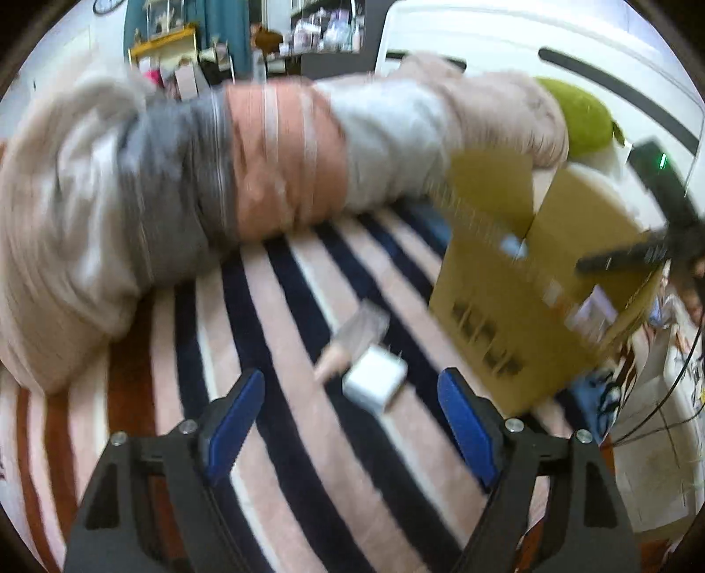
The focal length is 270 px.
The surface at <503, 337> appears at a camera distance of 195 mm.
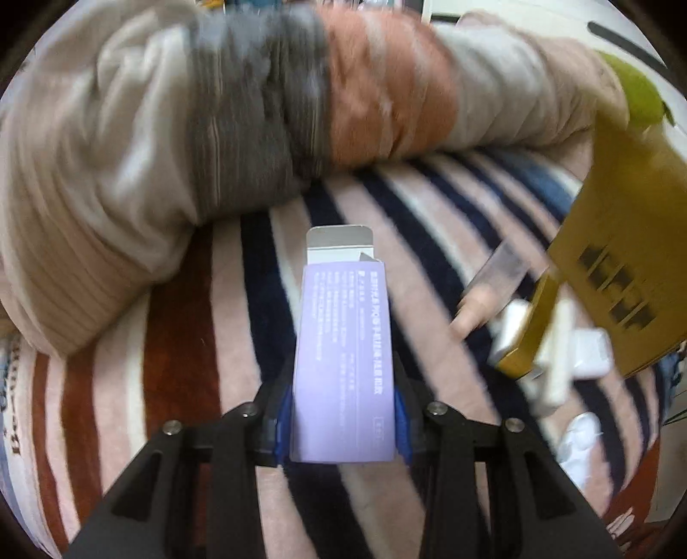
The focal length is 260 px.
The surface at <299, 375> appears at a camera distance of 97 mm.
